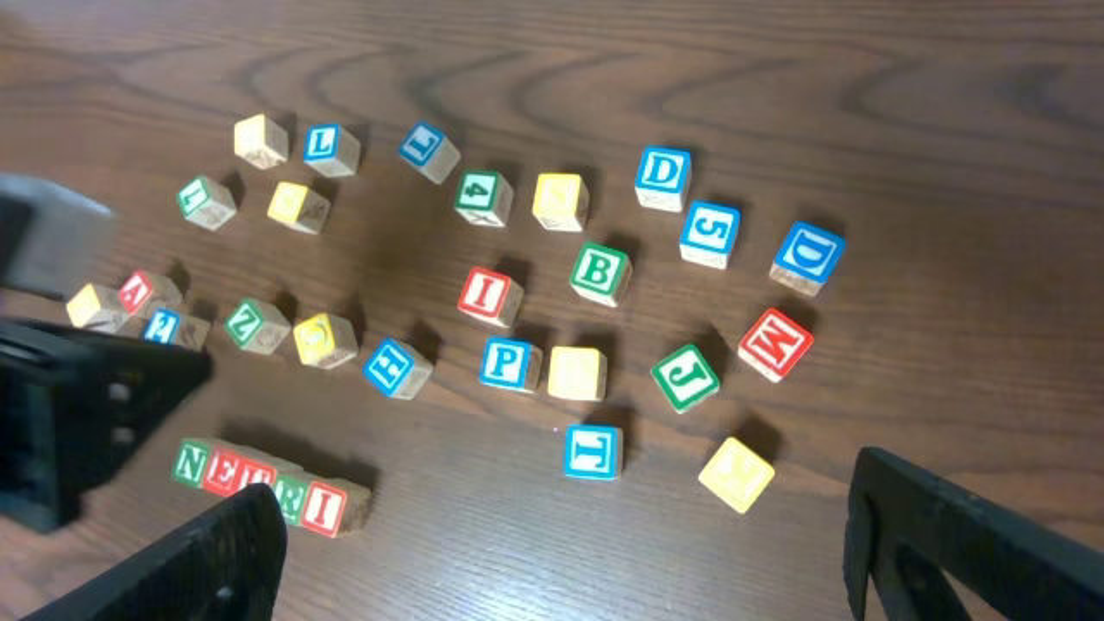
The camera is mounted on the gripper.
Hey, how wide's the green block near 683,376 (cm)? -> About 2.9cm
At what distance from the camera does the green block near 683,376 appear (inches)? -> About 12.8in
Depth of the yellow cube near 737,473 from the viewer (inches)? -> About 12.1in
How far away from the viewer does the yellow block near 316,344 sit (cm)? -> About 40.4cm
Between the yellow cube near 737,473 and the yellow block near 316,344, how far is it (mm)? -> About 295mm
